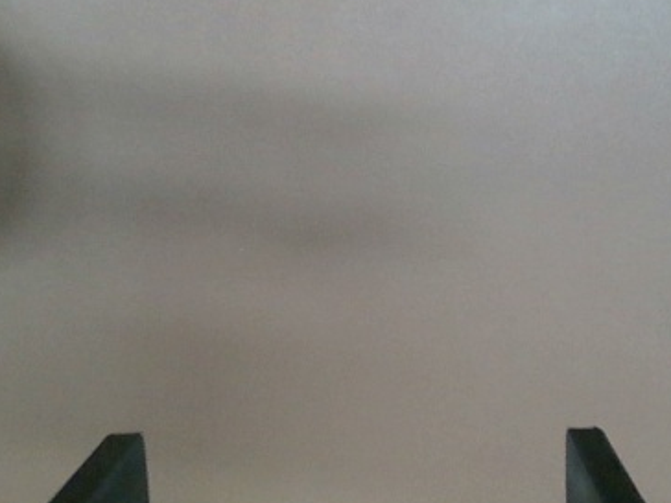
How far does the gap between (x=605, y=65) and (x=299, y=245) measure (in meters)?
0.282

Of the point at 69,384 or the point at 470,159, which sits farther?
the point at 69,384

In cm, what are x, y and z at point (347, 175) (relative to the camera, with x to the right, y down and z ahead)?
(1.0, -6.1, 57.3)

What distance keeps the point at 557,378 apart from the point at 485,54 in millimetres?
277

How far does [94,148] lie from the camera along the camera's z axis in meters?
0.601

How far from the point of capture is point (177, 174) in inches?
23.45

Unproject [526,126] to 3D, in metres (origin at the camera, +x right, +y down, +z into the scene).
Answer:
(0.149, -0.097, 0.538)

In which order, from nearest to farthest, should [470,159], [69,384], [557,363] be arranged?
[470,159], [557,363], [69,384]

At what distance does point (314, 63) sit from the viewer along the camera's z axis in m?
0.550

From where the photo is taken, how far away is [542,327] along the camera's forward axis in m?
0.586

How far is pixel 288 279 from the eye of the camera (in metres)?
0.608

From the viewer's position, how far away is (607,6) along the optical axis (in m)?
0.501

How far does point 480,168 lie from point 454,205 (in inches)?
1.43

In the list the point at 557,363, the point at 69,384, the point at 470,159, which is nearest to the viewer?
the point at 470,159

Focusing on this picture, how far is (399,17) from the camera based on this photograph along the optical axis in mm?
529

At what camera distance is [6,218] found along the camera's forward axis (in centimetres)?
63.2

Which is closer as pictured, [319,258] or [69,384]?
[319,258]

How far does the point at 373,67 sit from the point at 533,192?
160 mm

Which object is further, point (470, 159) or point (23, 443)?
point (23, 443)

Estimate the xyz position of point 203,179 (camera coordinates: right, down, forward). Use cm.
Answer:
(-10.6, -6.0, 59.3)

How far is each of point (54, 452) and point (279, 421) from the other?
0.701ft

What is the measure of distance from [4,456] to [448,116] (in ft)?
1.679

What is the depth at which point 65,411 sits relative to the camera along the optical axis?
68.1cm
